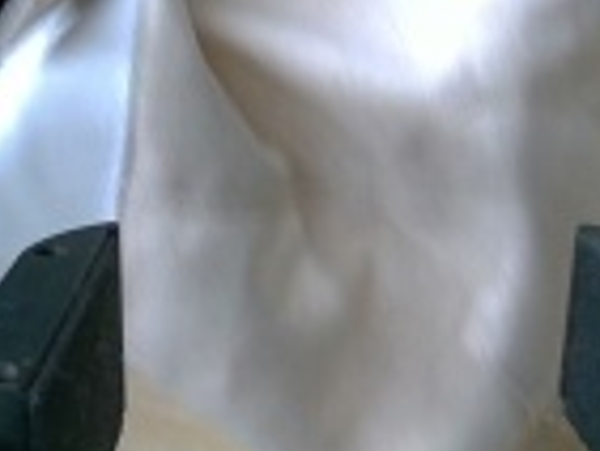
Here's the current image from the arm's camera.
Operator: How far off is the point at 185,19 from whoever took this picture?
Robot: ~15.0 cm
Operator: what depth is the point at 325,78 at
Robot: ~16.4 cm
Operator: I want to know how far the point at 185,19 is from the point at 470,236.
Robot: ~6.5 cm
